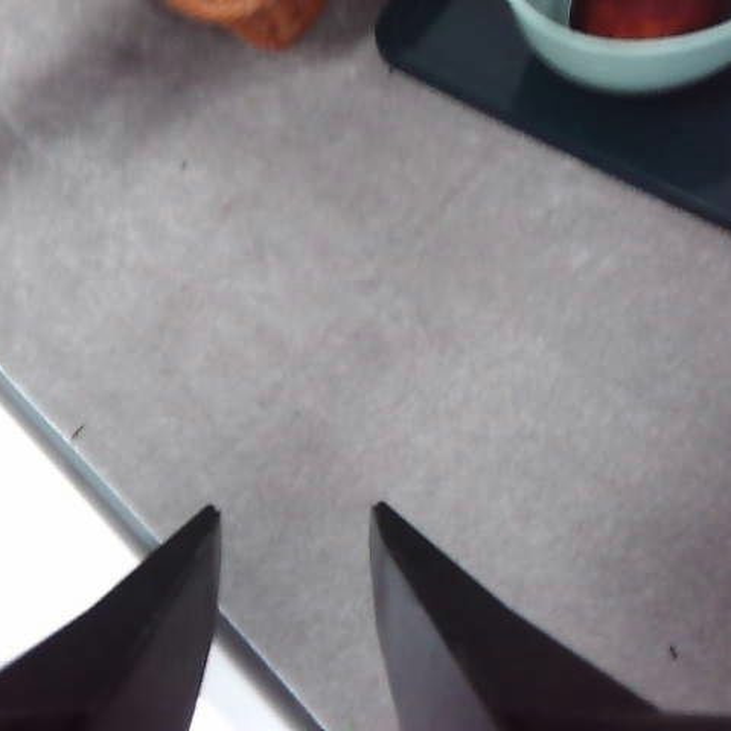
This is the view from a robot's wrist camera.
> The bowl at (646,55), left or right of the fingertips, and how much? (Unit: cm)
right by 12.7 centimetres
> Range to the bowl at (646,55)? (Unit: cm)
approximately 24.8 centimetres
